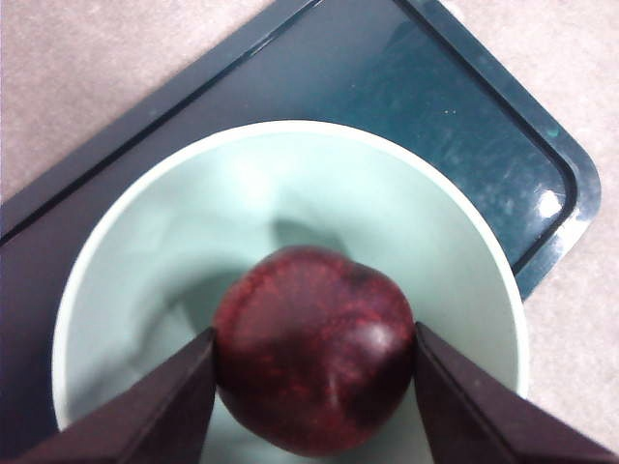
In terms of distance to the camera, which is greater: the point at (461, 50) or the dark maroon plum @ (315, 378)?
The point at (461, 50).
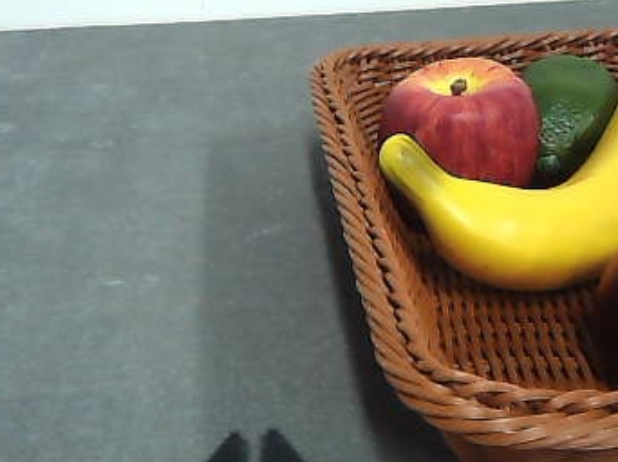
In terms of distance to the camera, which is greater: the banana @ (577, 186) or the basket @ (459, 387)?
The banana.
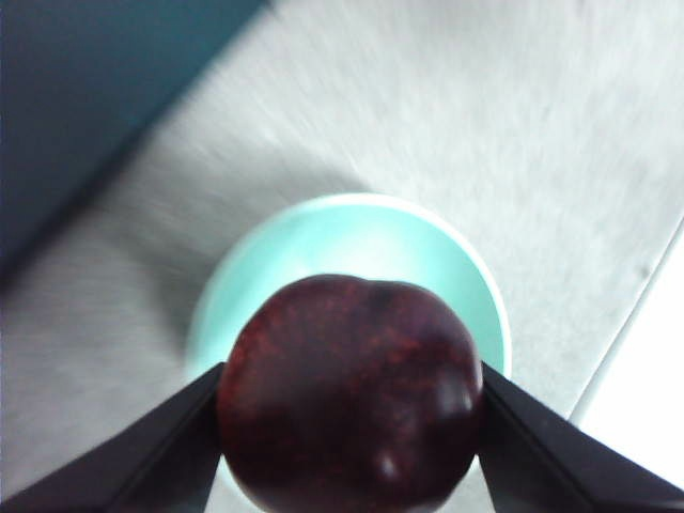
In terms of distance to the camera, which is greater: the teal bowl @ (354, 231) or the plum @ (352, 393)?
The teal bowl.
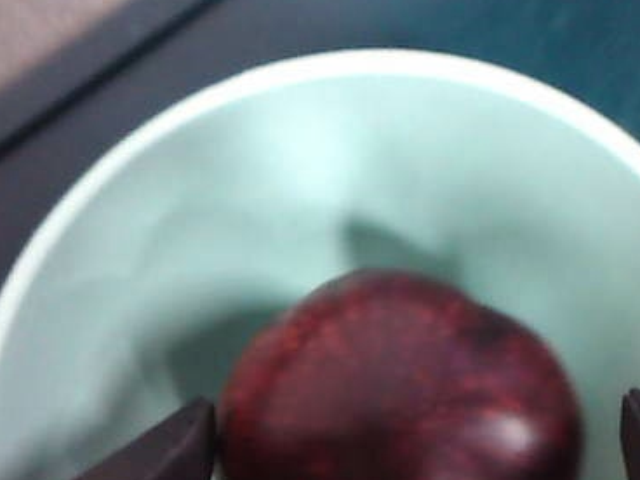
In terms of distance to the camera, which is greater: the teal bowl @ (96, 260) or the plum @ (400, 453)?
The teal bowl.
